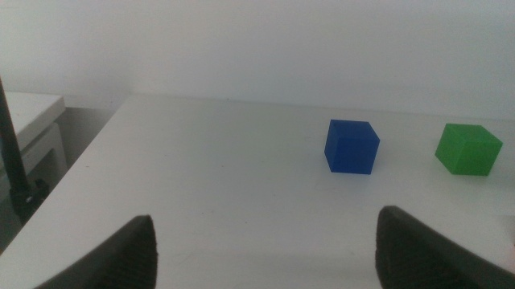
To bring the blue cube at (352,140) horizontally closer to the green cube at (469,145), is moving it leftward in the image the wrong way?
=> yes
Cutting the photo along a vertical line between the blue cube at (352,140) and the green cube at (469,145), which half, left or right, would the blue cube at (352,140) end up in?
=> left
